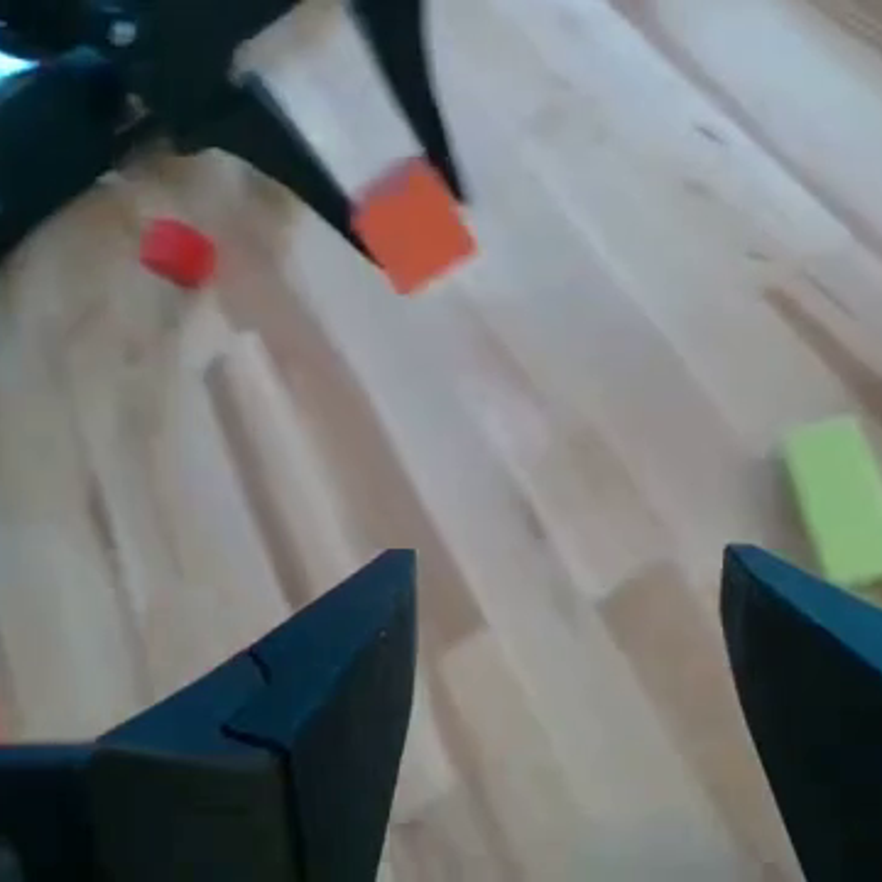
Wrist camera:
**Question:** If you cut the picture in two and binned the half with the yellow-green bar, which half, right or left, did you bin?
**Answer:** right

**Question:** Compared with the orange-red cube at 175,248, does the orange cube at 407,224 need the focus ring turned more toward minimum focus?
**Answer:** yes

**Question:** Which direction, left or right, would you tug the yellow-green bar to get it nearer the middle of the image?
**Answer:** left

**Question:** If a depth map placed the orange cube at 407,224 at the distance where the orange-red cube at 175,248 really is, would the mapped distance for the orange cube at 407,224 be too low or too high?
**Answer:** too high

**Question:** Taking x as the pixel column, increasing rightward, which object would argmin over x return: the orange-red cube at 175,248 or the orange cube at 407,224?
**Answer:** the orange-red cube

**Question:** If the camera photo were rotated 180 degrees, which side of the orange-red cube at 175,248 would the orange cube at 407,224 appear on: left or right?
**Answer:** left

